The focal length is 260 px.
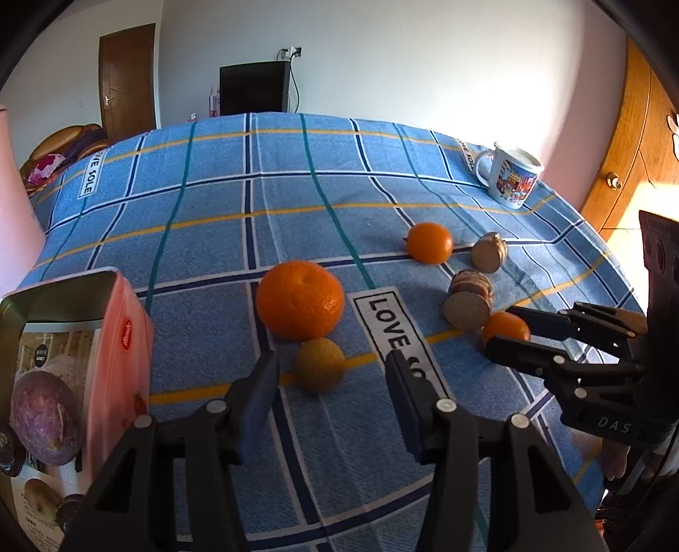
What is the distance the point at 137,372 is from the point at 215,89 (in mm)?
2433

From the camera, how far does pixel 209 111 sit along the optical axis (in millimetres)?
1730

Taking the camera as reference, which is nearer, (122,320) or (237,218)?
(122,320)

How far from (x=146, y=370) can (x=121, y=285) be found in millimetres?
48

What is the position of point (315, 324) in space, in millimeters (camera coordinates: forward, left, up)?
(127, 8, -16)

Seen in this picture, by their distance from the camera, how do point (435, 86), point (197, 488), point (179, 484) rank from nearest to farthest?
point (197, 488) → point (179, 484) → point (435, 86)

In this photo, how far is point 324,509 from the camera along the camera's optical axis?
3.31 inches

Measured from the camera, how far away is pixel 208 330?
14.0 centimetres

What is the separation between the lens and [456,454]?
2.09 inches

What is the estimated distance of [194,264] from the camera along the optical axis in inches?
6.78

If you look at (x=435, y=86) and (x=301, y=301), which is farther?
(x=435, y=86)

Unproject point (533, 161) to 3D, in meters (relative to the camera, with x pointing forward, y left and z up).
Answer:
(0.308, -0.352, 0.227)

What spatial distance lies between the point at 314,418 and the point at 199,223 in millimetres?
189

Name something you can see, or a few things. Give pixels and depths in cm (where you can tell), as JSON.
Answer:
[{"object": "large orange", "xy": [301, 301], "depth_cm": 12.5}, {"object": "small yellow fruit", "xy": [320, 364], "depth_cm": 11.7}, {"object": "cartoon mug", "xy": [511, 180], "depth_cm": 32.2}, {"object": "purple fruit", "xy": [44, 418]}, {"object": "pink tin", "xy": [114, 335], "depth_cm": 8.6}]

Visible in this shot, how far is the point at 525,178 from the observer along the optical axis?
306mm

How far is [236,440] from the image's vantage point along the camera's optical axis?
0.064 metres

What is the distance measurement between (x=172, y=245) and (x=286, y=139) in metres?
0.209

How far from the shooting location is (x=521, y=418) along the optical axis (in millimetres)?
62
